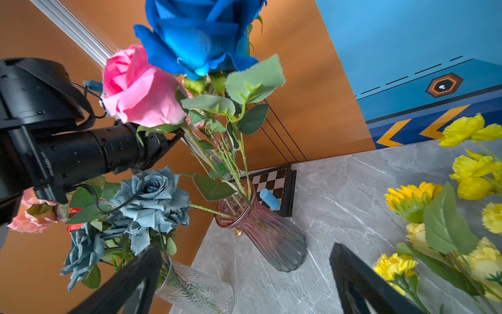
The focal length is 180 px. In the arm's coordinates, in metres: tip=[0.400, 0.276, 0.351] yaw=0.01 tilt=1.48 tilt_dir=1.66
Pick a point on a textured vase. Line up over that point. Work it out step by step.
Textured vase: at (278, 238)
Where the gripper would land: below the picture
Offset right in the picture ~ -0.101 m
Offset up in the picture ~ 0.163 m
Picture right, in the arm's axes = (cos(yaw), sin(yaw)) = (cos(0.01), sin(0.01)) = (1.000, 0.010)
Picture up, in the arm's axes = (-sin(yaw), cos(yaw)) = (-0.010, 1.000)
Move = offset right * picture right + offset up * picture up = -0.101 * (1.000, 0.010) + 0.163 * (-0.010, 1.000) = (-0.103, 0.162) m
Goal = tip + move = (0.400, 0.276) + (-0.103, 0.162) = (0.297, 0.438) m
Length of the move = sqrt((-0.103)**2 + 0.162**2) = 0.192 m
Lined up before moving (within 0.02 m)? 0.192 >= 0.02, so no
